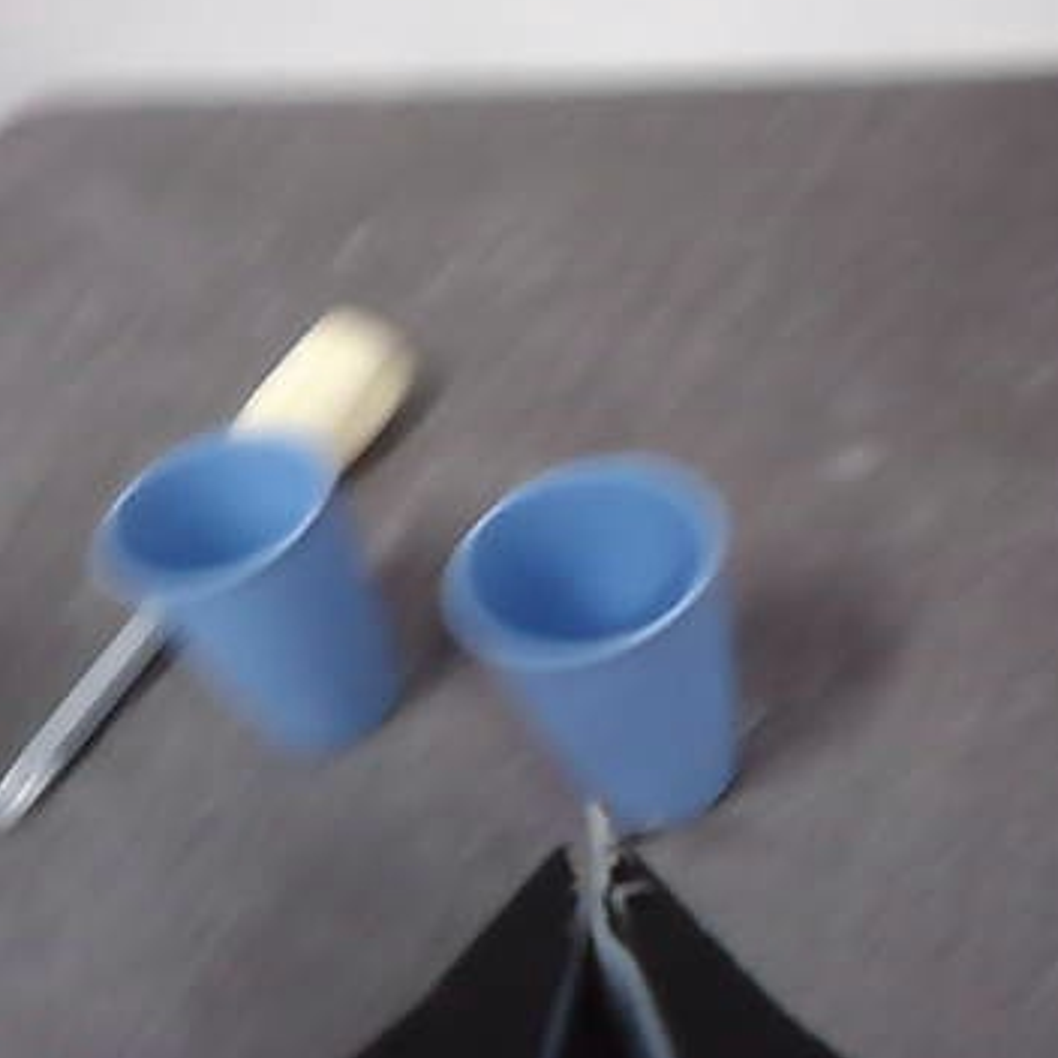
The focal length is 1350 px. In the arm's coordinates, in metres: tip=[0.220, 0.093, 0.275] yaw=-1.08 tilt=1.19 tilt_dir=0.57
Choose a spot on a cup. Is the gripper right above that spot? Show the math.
Cup: pixel (584, 587)
Spot straight below the gripper: below the picture
Gap right in the picture ≈ -0.040 m
Gap up in the picture ≈ 0.260 m
Picture right, in the arm's axes = (cos(yaw), sin(yaw)) = (cos(-1.08), sin(-1.08)) = (0.471, -0.882)
Picture up, in the arm's axes = (-sin(yaw), cos(yaw)) = (0.882, 0.471)
Move = gap right × picture right + gap up × picture up = -0.040 × (0.471, -0.882) + 0.260 × (0.882, 0.471) = (0.210, 0.158) m
Goal = tip + move = (0.220, 0.093) + (0.210, 0.158) = (0.430, 0.251) m
Distance to move = √(0.210² + 0.158²) = 0.263 m
Lined up (within 0.02 m)? 0.263 ≥ 0.02, so no
